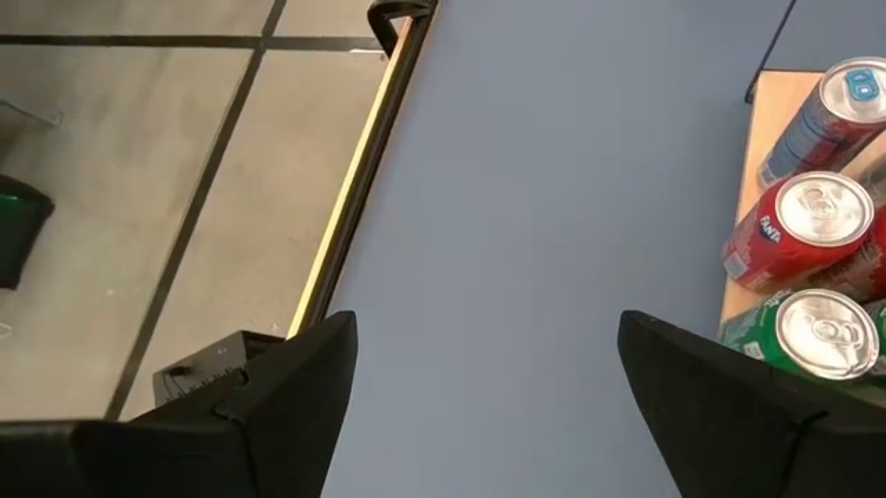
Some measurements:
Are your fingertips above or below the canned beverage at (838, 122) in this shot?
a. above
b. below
b
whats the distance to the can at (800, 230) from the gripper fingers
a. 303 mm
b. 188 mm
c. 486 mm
a
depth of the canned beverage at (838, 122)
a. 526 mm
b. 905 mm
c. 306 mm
c
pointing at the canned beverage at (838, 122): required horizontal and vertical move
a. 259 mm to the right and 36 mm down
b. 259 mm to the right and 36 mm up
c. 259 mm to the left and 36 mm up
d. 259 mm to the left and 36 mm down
b
